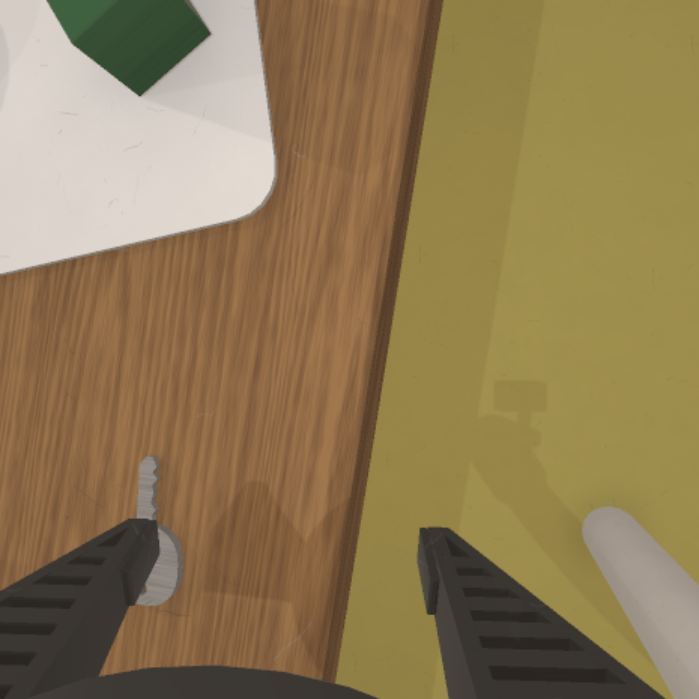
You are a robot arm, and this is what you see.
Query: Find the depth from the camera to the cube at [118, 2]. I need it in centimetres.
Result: 14.0 centimetres
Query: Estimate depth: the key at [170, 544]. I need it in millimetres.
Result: 165 millimetres
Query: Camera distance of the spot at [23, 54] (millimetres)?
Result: 185 millimetres
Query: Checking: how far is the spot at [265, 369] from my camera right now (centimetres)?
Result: 16.2 centimetres
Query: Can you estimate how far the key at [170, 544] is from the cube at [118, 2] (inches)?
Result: 6.2 inches
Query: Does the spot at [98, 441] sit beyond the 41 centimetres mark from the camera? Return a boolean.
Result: false
